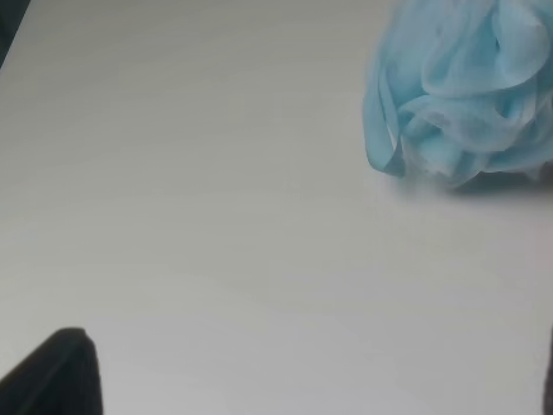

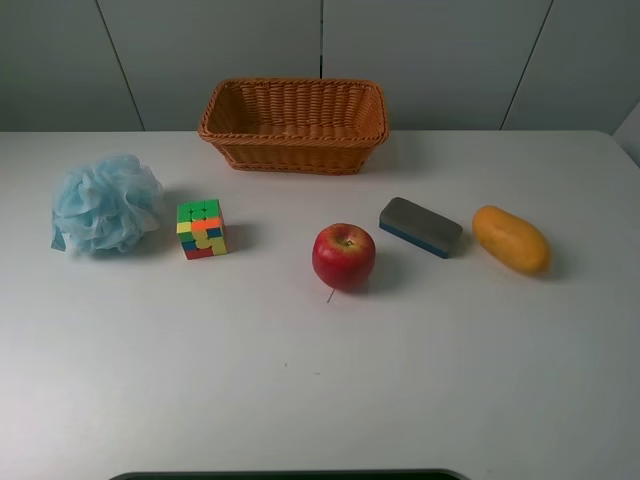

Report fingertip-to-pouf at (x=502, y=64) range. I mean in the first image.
Roughly 29.6cm
